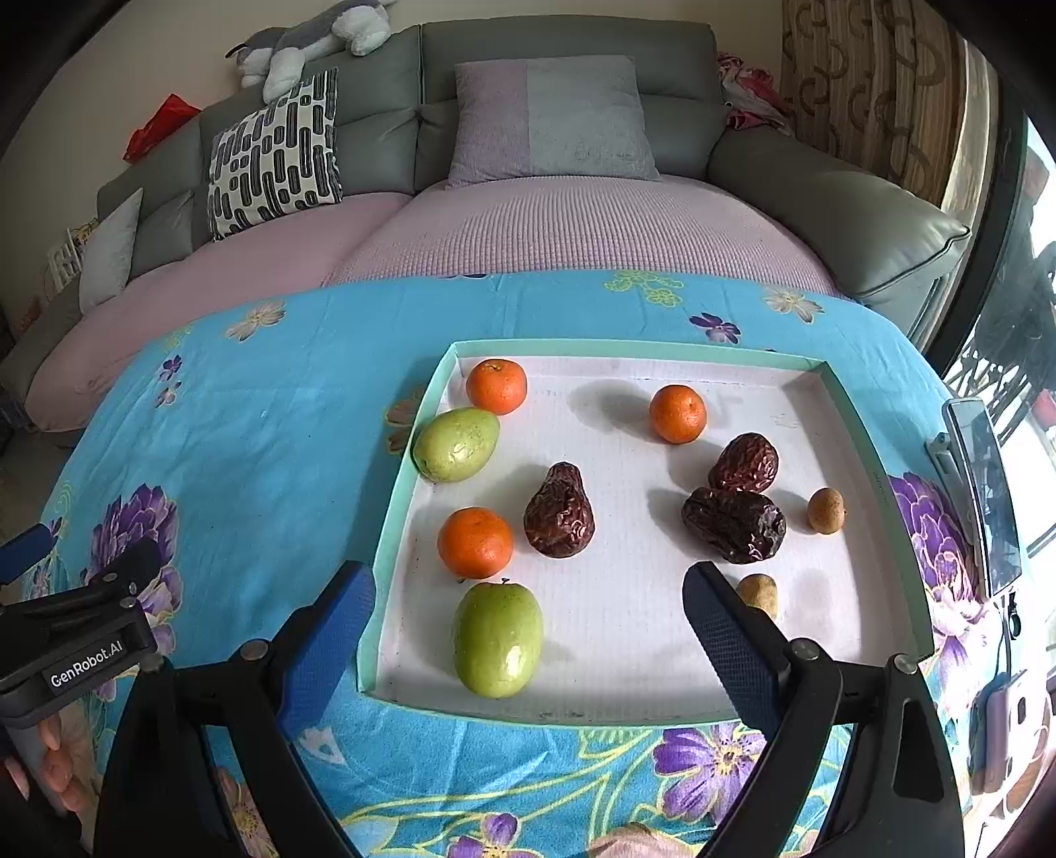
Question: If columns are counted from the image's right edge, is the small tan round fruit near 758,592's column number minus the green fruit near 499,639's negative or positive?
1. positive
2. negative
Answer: 2

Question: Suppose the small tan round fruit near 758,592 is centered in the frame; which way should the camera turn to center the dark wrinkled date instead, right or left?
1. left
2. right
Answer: 1

